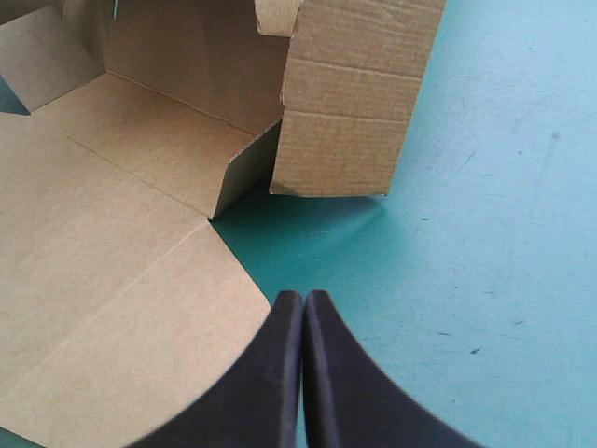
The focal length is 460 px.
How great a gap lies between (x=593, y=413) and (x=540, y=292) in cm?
7.2

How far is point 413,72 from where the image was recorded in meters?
0.280

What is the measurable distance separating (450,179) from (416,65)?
0.114 meters

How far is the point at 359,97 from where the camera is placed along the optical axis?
0.277 meters

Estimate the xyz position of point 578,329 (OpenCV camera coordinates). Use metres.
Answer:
(0.161, 0.073, 0.267)

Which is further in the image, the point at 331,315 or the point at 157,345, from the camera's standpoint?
the point at 157,345

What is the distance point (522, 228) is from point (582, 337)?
0.269 ft

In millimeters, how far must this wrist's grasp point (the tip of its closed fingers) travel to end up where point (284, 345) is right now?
33

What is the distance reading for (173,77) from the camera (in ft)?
1.501

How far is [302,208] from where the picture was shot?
35.2cm

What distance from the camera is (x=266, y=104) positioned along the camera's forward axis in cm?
40.3

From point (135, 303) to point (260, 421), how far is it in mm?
261

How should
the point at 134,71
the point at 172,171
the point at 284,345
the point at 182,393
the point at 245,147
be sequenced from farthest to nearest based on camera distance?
the point at 134,71
the point at 172,171
the point at 245,147
the point at 182,393
the point at 284,345

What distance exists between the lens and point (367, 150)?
0.303m

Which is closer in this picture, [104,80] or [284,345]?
[284,345]

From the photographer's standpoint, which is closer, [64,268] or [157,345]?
[157,345]

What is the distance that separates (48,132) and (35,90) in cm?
6.3

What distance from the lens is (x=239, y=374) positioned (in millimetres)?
79

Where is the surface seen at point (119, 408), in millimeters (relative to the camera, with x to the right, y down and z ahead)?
(-98, 113, 256)

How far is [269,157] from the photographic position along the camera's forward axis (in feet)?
1.172

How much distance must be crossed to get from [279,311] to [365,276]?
8.14 inches

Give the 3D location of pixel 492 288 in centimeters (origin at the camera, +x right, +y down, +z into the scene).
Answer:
(12.2, 5.4, 29.0)

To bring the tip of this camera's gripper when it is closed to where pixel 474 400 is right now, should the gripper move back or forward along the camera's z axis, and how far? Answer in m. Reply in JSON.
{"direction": "forward", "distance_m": 0.123}

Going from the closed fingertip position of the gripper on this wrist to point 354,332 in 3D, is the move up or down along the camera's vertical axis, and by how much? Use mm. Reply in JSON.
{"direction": "down", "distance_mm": 46}

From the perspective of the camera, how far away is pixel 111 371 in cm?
27.2

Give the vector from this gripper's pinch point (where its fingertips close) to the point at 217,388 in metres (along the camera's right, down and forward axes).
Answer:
(-0.014, -0.002, -0.047)

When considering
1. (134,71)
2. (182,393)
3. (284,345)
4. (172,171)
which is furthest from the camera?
(134,71)
